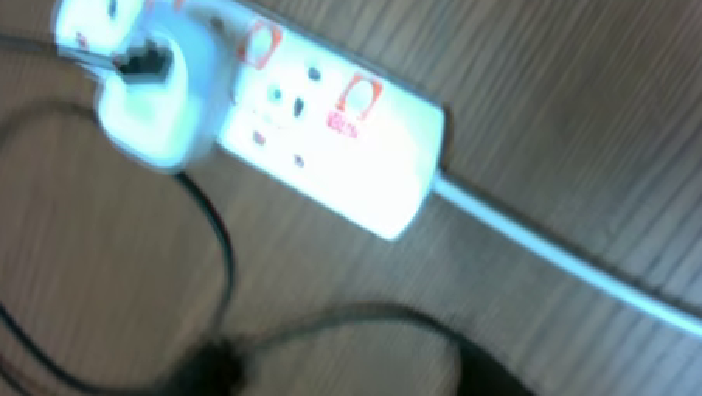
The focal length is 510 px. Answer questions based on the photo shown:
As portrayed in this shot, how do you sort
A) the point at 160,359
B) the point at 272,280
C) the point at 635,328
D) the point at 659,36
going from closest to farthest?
1. the point at 659,36
2. the point at 635,328
3. the point at 272,280
4. the point at 160,359

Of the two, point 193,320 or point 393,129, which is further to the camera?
point 193,320

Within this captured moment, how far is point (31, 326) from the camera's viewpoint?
33.0cm

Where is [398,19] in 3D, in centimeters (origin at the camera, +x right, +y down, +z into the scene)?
(2.3, -8.7, 24.1)

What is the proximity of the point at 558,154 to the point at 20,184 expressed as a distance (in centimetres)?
31.2

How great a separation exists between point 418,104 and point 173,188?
14.9 centimetres

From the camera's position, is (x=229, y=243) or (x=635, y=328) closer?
(x=635, y=328)

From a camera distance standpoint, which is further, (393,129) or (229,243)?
(229,243)

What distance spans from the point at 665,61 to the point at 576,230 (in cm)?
8.6

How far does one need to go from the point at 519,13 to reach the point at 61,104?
25.8 cm

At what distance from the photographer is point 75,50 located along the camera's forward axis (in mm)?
255

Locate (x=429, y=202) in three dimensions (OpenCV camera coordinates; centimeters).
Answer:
(4.0, 0.2, 25.6)

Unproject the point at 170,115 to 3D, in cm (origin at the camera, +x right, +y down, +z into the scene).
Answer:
(-7.8, -3.6, 21.7)

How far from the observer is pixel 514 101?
23.8cm

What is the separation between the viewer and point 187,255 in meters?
0.294

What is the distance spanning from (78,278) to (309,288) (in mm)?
151

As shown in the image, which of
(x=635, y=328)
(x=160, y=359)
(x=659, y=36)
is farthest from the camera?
(x=160, y=359)

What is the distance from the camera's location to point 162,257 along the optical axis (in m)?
0.297

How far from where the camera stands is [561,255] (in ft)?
0.788

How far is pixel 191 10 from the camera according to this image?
0.237 m

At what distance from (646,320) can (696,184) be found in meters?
0.069

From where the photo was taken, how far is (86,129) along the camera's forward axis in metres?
0.292

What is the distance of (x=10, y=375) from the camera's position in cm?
34.2
